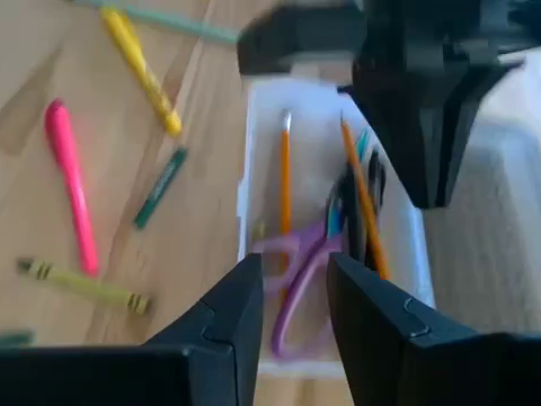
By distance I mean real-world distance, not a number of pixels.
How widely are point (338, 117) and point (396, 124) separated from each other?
0.159 meters

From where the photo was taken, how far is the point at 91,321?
22.8 cm

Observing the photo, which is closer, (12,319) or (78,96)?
(12,319)

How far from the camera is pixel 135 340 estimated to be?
0.230 m

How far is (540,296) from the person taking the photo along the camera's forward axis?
30.3 cm

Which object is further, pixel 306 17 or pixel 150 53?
pixel 150 53

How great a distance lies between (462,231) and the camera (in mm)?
316

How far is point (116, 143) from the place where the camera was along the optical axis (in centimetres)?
27.8

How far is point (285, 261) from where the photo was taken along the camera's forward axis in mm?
254

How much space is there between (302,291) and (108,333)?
128 millimetres

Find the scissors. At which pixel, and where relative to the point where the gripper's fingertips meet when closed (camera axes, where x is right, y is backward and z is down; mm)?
(301, 281), offset (13, -135, 33)

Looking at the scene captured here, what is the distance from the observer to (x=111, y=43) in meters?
0.313

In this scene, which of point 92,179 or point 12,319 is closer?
point 12,319

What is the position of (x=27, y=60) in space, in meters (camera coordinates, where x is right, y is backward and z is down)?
(-0.198, -0.288, -0.116)

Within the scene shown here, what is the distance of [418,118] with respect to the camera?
0.556ft

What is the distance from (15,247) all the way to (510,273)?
1.238 ft

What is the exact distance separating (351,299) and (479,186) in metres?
0.311

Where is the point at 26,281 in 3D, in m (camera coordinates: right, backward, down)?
(-0.157, -0.227, 0.050)
